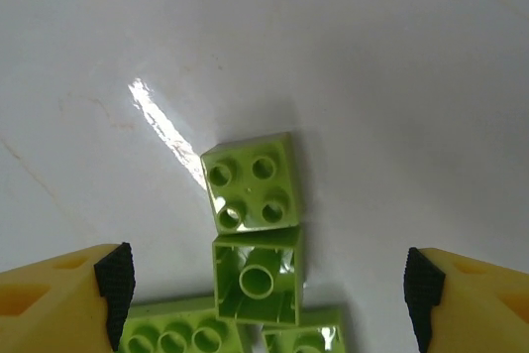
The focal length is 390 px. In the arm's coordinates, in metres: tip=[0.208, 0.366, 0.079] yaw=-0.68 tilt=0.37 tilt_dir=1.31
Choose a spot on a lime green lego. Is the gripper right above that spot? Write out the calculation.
Lime green lego: pixel (253, 184)
Where the gripper would land: (288, 202)
Gap right in the image ≈ -0.013 m
Gap up in the image ≈ 0.006 m
Image right, in the arm's axes = (cos(yaw), sin(yaw)) = (cos(-0.68), sin(-0.68)) = (0.778, -0.629)
Image up, in the arm's axes = (-sin(yaw), cos(yaw)) = (0.629, 0.778)
Move = gap right · image right + gap up · image up = -0.013 · (0.778, -0.629) + 0.006 · (0.629, 0.778) = (-0.006, 0.013) m
Target = tip + move = (0.208, 0.366) + (-0.006, 0.013) = (0.202, 0.379) m
Distance to move = √((-0.006)² + 0.013²) = 0.014 m
Lined up (within 0.02 m)? 0.014 < 0.02, so yes
